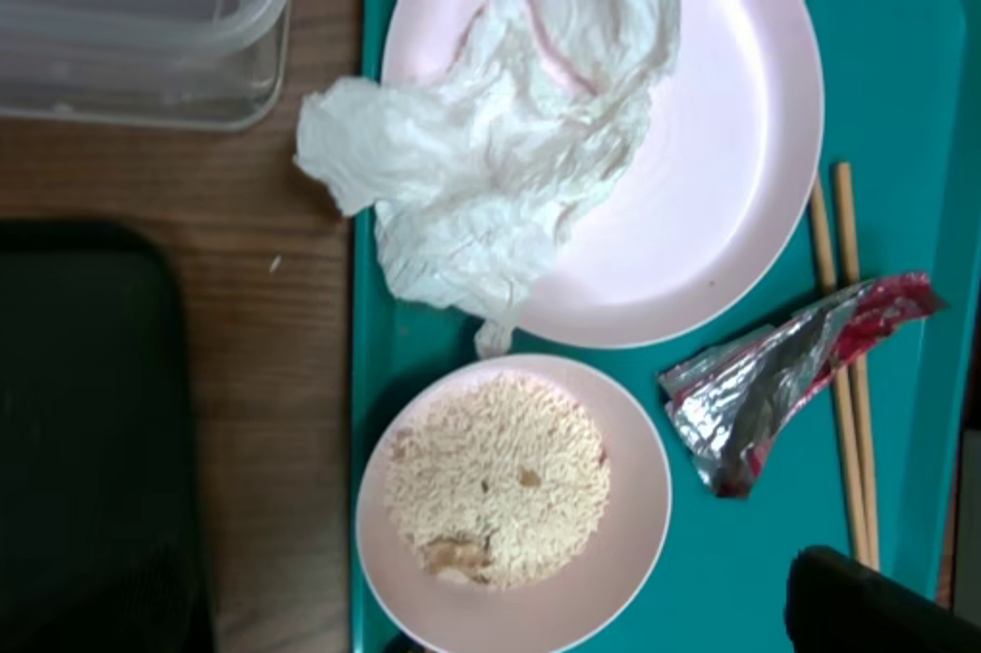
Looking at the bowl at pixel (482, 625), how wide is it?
~120 millimeters.
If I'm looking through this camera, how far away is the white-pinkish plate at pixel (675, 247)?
~274 millimeters.
